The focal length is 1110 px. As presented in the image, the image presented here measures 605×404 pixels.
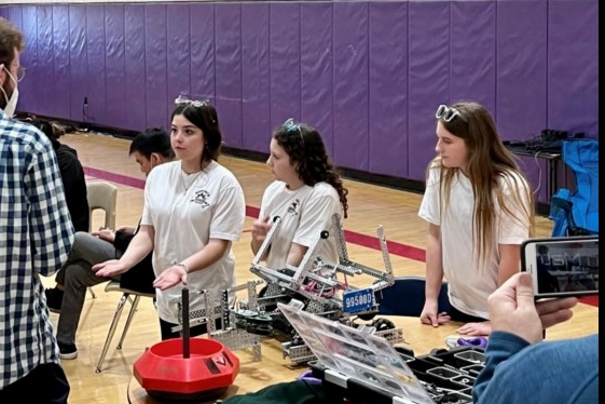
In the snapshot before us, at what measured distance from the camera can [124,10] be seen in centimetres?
1664

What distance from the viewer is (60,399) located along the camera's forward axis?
3.27m

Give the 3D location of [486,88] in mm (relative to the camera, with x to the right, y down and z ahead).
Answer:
(1865, -1153, 11291)

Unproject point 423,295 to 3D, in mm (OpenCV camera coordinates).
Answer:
(528, 408, 4889)

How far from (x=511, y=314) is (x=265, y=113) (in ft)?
40.7

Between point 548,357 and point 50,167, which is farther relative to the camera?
point 50,167

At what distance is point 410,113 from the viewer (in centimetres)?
1212

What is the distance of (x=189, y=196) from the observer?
510cm

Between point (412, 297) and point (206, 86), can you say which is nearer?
point (412, 297)

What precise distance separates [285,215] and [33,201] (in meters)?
2.22

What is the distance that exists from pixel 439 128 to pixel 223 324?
4.42 feet

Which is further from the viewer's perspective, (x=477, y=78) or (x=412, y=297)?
(x=477, y=78)

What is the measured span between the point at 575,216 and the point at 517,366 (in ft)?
27.2

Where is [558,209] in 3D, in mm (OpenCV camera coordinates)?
(2228, 60, 9783)

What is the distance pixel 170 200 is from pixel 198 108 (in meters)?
0.46

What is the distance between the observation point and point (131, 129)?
55.8ft

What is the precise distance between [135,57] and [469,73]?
22.1ft

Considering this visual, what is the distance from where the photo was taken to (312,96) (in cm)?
1346

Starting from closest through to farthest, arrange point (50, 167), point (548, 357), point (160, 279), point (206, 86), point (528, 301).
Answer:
point (548, 357) < point (528, 301) < point (50, 167) < point (160, 279) < point (206, 86)

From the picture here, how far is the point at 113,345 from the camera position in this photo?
22.5 feet

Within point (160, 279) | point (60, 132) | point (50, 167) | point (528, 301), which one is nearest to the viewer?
point (528, 301)

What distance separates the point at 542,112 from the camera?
10770 mm

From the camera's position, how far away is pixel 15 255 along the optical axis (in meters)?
3.06
